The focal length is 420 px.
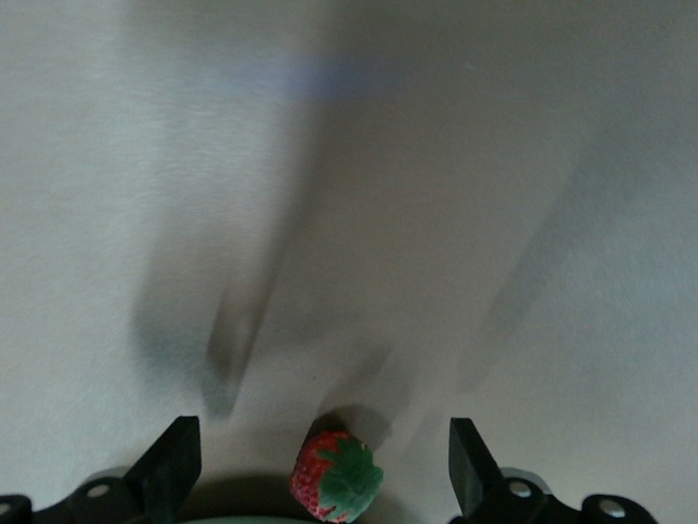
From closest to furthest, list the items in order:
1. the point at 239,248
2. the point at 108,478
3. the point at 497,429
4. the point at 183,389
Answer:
the point at 108,478, the point at 239,248, the point at 183,389, the point at 497,429

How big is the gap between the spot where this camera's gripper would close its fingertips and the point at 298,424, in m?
0.012

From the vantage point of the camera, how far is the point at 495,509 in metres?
0.096

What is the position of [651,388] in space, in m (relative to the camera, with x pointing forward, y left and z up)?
(0.177, -0.126, -0.051)

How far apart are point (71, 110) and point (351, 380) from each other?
12.3 centimetres

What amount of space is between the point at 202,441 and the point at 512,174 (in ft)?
0.496

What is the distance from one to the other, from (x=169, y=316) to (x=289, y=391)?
0.171 feet

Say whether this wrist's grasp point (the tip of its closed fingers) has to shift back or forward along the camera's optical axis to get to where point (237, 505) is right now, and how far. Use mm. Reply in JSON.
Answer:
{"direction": "forward", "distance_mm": 20}

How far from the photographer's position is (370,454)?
16.6cm

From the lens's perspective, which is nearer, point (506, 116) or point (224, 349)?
point (506, 116)

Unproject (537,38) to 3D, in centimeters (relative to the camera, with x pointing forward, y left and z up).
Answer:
(11.3, -5.0, 6.1)

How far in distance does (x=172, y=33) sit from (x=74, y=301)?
0.290 ft

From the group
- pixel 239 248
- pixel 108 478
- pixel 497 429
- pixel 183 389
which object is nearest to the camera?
pixel 108 478

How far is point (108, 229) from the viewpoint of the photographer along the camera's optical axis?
12.6cm

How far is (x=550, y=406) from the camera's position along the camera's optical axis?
176mm

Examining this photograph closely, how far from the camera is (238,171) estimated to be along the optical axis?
12.2 centimetres

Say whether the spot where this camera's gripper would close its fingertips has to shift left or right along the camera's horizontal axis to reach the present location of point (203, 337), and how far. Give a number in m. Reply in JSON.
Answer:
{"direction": "left", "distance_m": 0.041}

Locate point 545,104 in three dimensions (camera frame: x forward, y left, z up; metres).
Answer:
(0.121, -0.056, 0.047)

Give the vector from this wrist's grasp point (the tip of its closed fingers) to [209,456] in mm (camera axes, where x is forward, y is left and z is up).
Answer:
(7, 48, -15)

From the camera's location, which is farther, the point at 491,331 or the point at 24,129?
the point at 491,331

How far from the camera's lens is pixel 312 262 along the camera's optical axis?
13.7 cm

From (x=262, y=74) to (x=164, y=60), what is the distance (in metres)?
0.025

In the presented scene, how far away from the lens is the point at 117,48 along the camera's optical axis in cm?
10.5

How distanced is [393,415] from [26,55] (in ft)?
0.533

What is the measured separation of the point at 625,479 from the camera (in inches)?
8.02

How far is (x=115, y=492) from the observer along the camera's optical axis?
0.338 feet

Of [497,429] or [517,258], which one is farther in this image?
[497,429]
